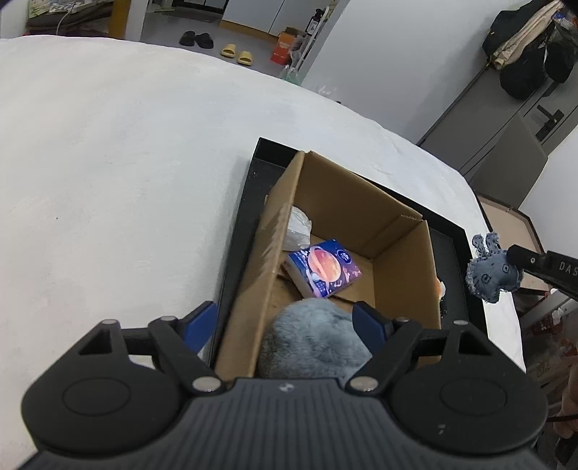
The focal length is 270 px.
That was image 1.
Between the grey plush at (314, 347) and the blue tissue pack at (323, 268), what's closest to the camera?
The grey plush is in front.
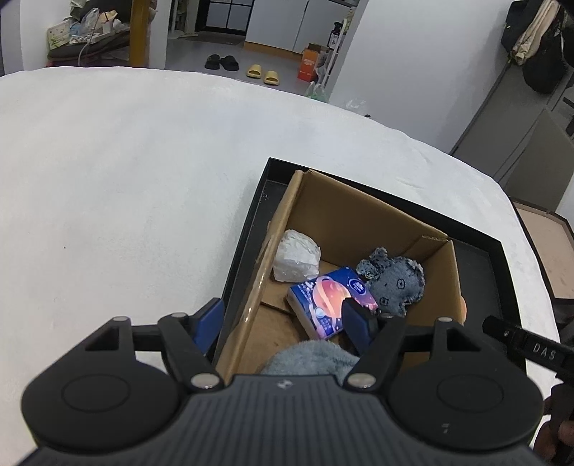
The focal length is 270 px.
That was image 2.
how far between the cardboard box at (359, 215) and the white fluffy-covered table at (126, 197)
Roughly 0.257 metres in a straight line.
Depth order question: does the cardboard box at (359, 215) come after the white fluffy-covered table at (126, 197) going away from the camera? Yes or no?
No.
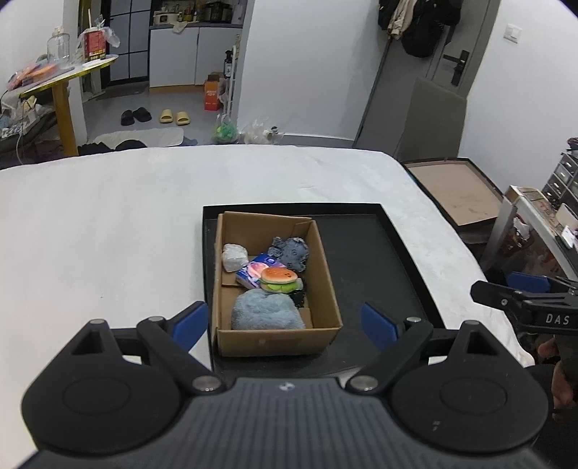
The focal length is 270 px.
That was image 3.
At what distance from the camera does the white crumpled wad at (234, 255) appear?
Looks like 0.430 metres.
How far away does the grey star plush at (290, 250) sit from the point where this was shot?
0.445 metres from the camera.
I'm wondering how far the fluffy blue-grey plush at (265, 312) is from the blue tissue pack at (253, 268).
approx 0.115 metres
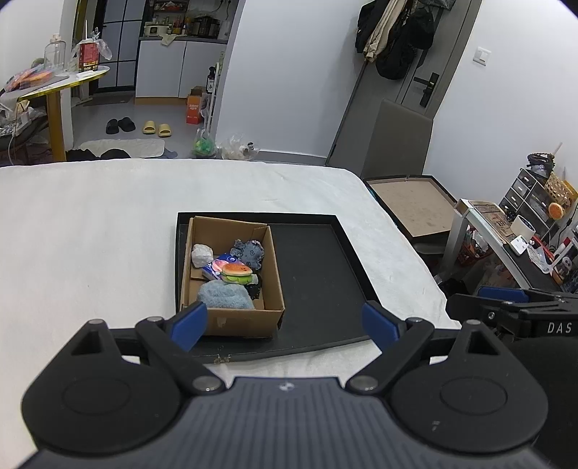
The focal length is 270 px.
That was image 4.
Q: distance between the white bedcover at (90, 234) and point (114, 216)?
About 0.083 metres, straight-line.
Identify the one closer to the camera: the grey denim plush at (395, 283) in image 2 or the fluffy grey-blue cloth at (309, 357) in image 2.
The fluffy grey-blue cloth is closest.
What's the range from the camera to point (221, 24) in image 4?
It's 2.101 metres away.
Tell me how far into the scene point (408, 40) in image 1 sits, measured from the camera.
It's roughly 1.057 metres from the lens.
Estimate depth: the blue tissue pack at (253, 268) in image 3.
I'd estimate 0.425 metres.
